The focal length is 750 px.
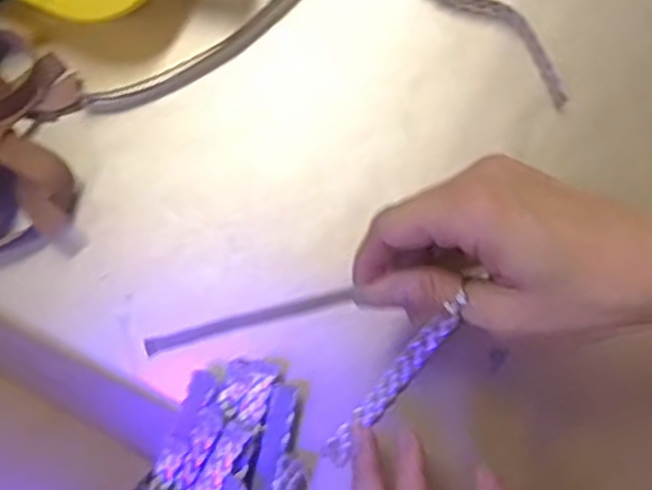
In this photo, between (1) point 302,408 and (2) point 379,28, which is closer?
(1) point 302,408

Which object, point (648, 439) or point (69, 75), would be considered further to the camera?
point (69, 75)

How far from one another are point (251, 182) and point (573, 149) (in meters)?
0.175

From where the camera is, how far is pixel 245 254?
39.8 cm

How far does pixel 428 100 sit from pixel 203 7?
141 millimetres

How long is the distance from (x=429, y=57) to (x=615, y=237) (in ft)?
0.585

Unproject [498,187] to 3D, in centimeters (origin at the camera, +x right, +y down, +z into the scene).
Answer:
(6.6, -2.2, 28.2)

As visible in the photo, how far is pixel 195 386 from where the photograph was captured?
37.3 centimetres

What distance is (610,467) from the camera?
0.372 meters

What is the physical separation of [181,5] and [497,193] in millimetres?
241

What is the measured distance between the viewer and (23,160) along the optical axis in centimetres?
37.9

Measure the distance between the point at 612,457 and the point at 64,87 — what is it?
0.350 m

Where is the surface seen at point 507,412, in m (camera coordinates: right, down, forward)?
(0.092, 0.084, 0.379)

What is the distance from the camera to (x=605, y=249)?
0.272m

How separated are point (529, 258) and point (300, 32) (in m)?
0.209

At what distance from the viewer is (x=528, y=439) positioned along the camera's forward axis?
1.234 feet

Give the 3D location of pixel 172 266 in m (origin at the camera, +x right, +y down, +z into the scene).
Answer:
(-0.081, 0.011, 0.398)

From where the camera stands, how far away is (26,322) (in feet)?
1.287

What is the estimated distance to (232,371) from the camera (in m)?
0.381

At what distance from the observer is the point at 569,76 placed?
0.403 m
